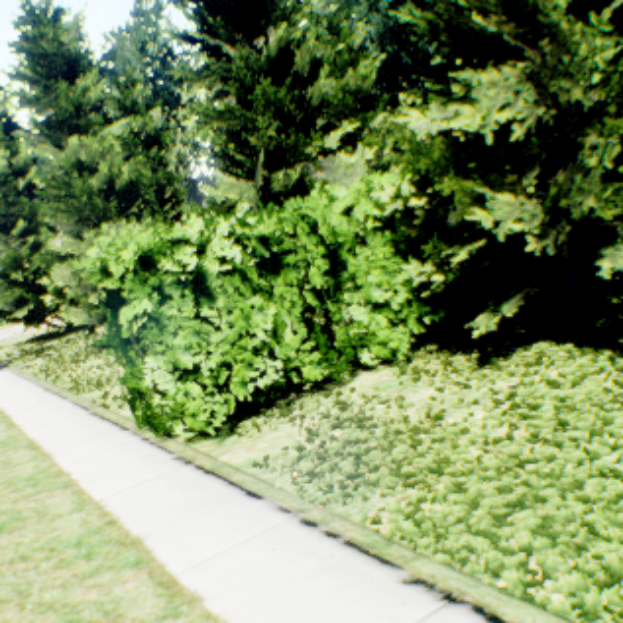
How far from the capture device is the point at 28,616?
14.2ft

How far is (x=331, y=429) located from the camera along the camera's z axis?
24.4 ft

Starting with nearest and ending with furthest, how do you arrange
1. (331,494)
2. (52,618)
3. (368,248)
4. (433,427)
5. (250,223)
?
(52,618) → (331,494) → (433,427) → (250,223) → (368,248)

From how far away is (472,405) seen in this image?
742cm

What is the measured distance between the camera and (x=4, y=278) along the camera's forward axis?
25453mm

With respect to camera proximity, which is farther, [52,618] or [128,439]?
[128,439]

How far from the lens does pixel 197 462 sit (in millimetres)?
7009

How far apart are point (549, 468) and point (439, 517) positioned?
3.77ft

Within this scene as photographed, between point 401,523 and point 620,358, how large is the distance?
428 cm

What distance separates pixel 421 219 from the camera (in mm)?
8871

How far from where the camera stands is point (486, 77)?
758cm

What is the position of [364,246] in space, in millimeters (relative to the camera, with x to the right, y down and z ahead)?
(710, -904, 9772)

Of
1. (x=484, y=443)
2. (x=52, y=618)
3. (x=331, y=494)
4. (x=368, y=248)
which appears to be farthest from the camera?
(x=368, y=248)

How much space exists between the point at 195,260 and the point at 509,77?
402cm

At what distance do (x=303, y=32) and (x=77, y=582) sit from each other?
48.9 feet

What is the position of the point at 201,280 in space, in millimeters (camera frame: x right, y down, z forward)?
(-1443, -374, 8010)

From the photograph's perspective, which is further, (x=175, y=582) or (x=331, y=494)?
(x=331, y=494)

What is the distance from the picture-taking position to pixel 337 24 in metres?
24.9

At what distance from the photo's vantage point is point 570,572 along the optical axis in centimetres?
402

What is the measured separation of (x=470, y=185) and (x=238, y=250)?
2.75 metres

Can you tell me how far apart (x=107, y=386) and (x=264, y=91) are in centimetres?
753

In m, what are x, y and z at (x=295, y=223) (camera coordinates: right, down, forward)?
(-0.28, -1.15, 8.77)
